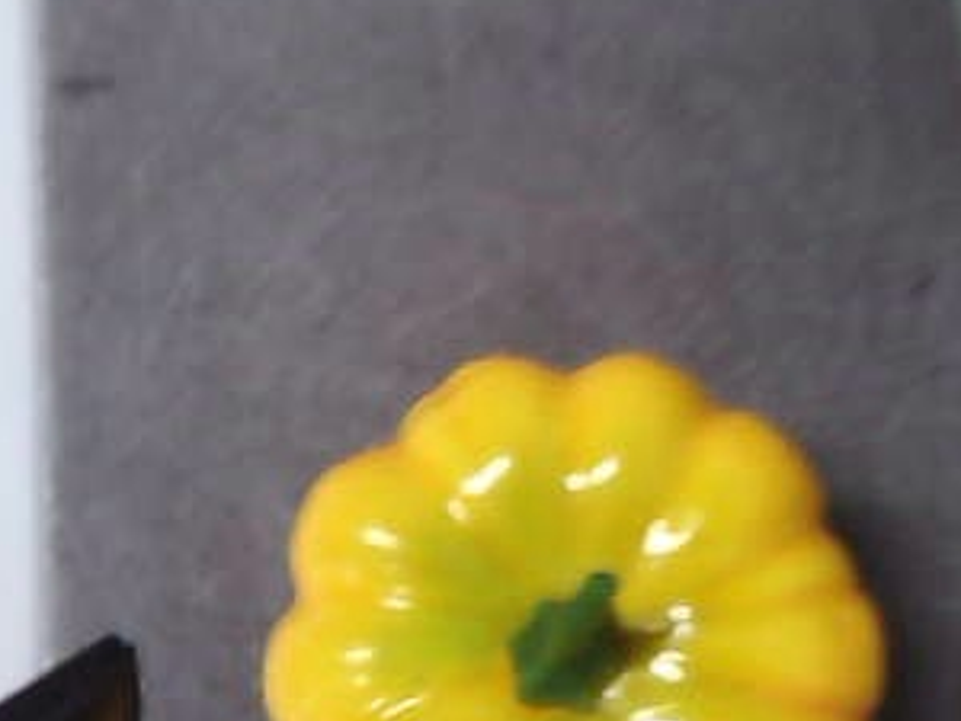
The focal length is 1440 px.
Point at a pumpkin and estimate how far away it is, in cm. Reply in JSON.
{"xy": [578, 668], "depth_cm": 16.5}
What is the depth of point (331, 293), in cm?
23.4
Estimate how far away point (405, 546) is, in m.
0.17
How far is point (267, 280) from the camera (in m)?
0.23
